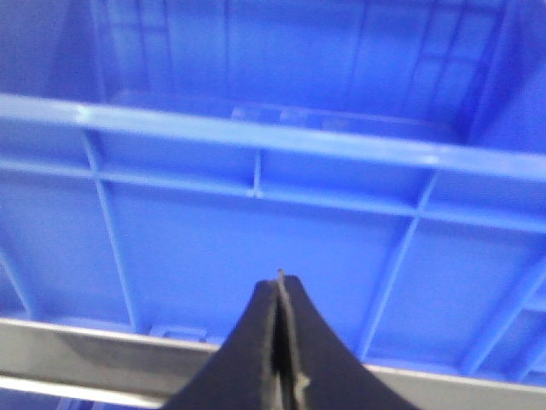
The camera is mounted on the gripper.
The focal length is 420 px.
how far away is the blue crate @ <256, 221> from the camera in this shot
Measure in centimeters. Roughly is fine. around 19 cm
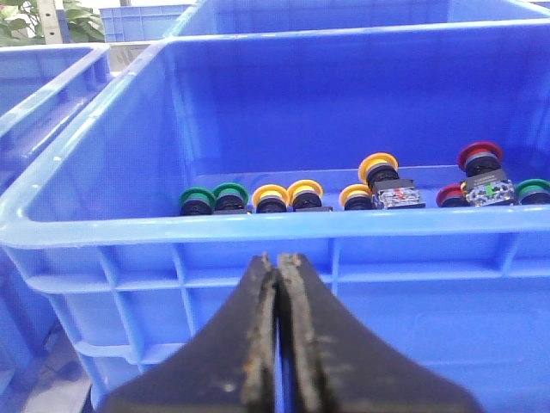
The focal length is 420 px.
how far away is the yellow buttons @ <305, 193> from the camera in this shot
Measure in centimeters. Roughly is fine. around 42 cm
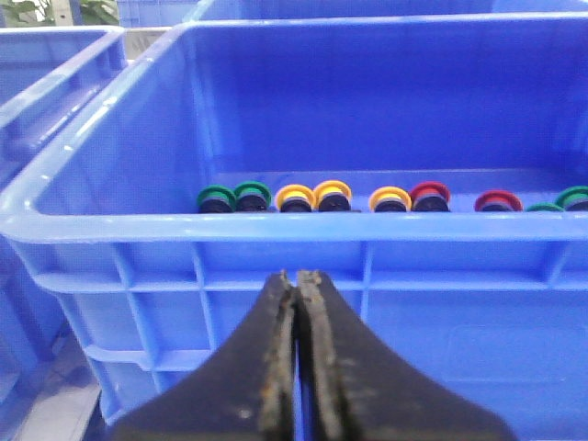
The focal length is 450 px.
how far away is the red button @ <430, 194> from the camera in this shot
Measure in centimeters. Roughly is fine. around 41 cm
